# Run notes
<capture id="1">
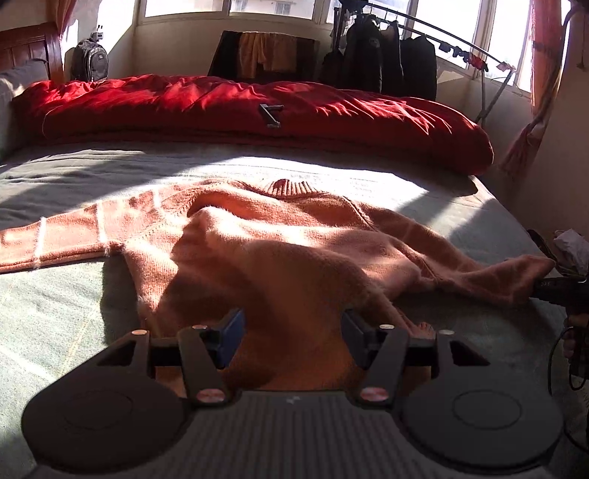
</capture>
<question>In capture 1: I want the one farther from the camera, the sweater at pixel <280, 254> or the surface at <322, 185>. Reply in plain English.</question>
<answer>Between the sweater at pixel <280, 254> and the surface at <322, 185>, the greater distance from the camera belongs to the surface at <322, 185>.</answer>
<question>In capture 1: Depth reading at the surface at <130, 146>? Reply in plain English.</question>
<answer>The surface at <130, 146> appears at a camera distance of 624 mm.</answer>
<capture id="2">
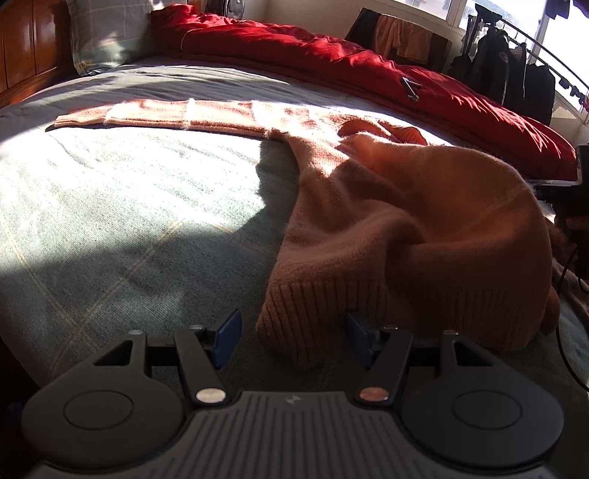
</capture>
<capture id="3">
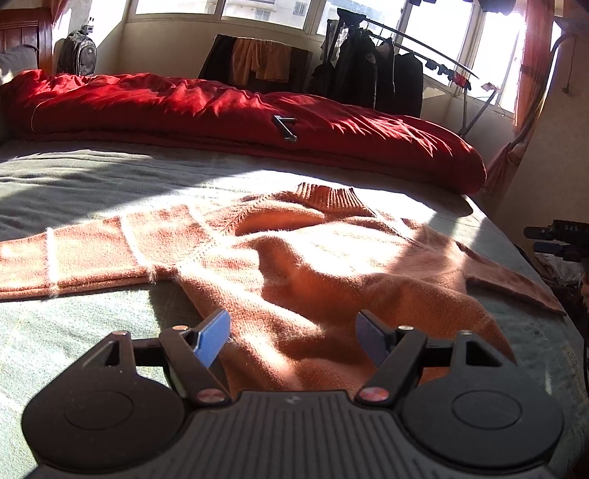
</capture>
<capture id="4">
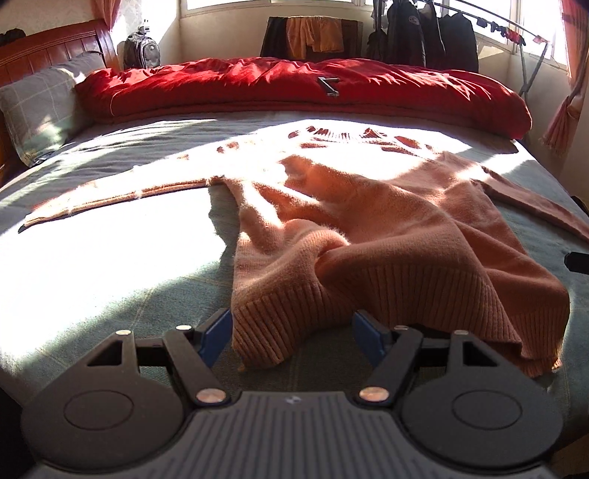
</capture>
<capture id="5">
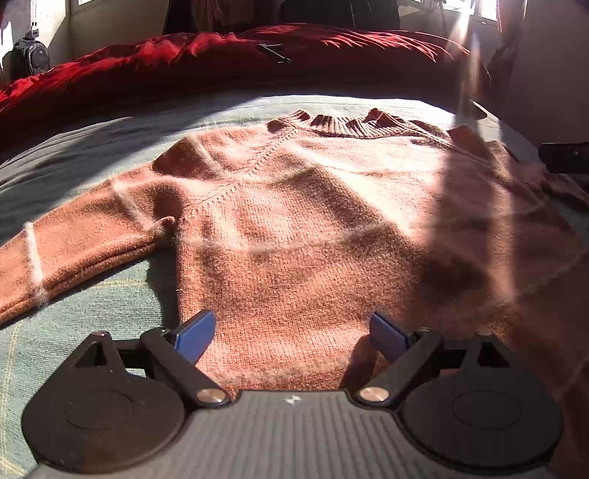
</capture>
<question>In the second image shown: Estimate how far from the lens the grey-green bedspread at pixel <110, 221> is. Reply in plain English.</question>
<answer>Looking through the camera, the grey-green bedspread at pixel <110, 221> is about 214 mm away.</answer>
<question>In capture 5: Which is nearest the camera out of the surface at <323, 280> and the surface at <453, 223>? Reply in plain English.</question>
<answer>For the surface at <323, 280> versus the surface at <453, 223>, closer to the camera is the surface at <323, 280>.</answer>
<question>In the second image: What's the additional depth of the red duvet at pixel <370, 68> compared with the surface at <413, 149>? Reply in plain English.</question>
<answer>The range offset of the red duvet at pixel <370, 68> beyond the surface at <413, 149> is 417 mm.</answer>
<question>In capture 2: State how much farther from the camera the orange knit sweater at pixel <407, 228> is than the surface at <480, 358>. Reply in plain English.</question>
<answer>Subtracting the depth of the surface at <480, 358> from that of the orange knit sweater at pixel <407, 228> gives 129 mm.</answer>
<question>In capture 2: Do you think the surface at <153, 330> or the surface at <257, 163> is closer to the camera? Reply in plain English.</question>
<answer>Between the surface at <257, 163> and the surface at <153, 330>, the nearer to the camera turns out to be the surface at <153, 330>.</answer>
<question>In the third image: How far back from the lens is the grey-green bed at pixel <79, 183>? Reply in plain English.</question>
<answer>The grey-green bed at pixel <79, 183> lies at roughly 401 mm from the camera.</answer>
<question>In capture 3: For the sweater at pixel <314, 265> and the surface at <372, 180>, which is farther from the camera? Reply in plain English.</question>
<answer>From the camera's viewpoint, the farther of the sweater at pixel <314, 265> and the surface at <372, 180> is the surface at <372, 180>.</answer>
